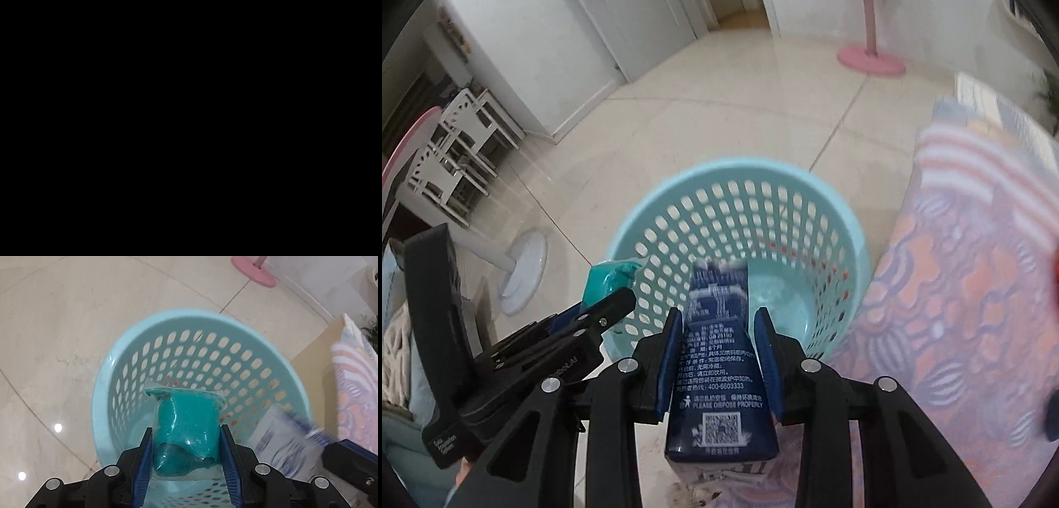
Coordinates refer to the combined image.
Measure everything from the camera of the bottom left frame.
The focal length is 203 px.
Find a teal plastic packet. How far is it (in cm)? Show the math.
Pixel: (187, 428)
Edge pixels: (153, 433), (220, 426)
Apparent span = sqrt((220 - 153)^2 + (433 - 426)^2) = 67 px
Physical span: about 3.6 cm
Distance from the camera = focal length * physical span / apparent span = 203 * 3.6 / 67 = 10.9 cm
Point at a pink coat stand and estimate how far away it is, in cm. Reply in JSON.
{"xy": [254, 269], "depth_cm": 120.8}
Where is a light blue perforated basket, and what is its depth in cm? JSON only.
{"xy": [254, 336], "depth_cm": 27.3}
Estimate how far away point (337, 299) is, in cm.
119.6
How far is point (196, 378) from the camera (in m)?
0.356
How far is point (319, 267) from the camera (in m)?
1.119
